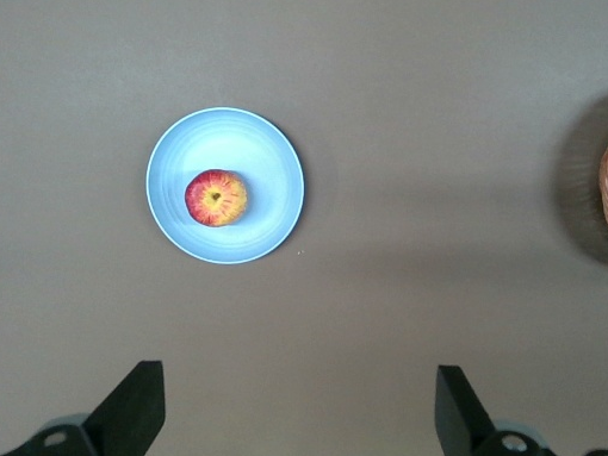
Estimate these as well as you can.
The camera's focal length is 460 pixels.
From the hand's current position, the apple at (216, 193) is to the left.
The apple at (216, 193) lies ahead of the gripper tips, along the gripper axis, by 39 cm.
